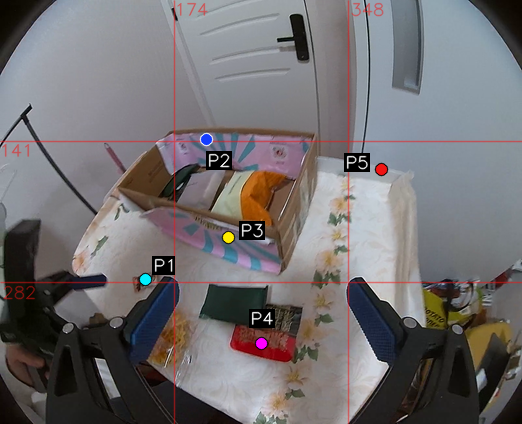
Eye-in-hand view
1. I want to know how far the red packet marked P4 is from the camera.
194 mm.
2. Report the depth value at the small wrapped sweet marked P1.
283 mm.
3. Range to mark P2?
347 mm.
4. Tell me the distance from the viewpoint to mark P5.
283 mm.
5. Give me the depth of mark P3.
229 mm.
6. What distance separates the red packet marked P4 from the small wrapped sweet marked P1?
215 mm.
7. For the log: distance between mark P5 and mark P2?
317 mm.
